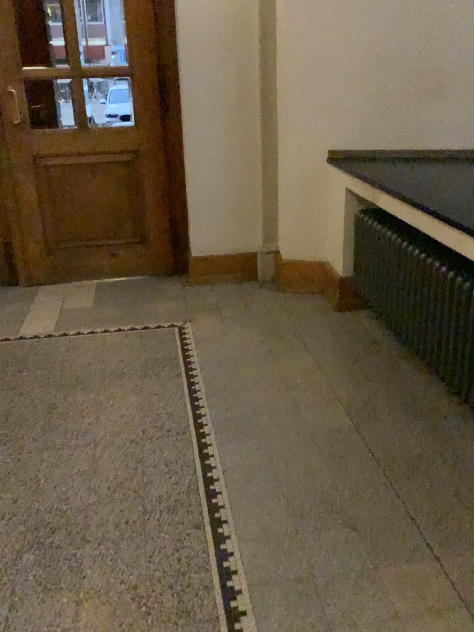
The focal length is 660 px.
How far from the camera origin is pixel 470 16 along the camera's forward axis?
11.9 ft

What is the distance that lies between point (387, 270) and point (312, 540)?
1672 mm

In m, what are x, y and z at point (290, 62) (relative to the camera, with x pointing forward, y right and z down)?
(4.01, 0.33, -1.55)

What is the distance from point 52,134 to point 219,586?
3402 mm

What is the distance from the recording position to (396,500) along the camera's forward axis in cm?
232

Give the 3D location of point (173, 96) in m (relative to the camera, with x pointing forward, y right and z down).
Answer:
(4.54, -0.44, -1.51)

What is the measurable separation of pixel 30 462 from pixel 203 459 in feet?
2.26

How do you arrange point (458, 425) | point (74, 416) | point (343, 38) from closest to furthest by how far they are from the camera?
point (458, 425)
point (74, 416)
point (343, 38)

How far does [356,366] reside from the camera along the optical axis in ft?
11.0

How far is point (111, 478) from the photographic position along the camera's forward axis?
2.51m

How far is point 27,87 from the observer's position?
4295 millimetres

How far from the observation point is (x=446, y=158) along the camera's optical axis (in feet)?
12.9

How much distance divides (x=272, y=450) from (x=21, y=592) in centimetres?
107

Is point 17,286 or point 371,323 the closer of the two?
point 371,323

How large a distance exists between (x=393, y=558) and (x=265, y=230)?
2855 mm

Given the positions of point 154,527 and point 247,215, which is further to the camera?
point 247,215

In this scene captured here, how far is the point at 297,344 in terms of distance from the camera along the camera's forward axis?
11.9ft

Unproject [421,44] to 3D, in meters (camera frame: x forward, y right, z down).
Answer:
(3.75, 1.06, -1.57)

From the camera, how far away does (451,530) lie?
2.15 m

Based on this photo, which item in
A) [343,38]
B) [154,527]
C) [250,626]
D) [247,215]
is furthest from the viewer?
[247,215]

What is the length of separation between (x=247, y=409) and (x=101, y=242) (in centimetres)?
230

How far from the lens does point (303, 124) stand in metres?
4.13

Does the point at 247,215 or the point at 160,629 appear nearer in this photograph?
the point at 160,629
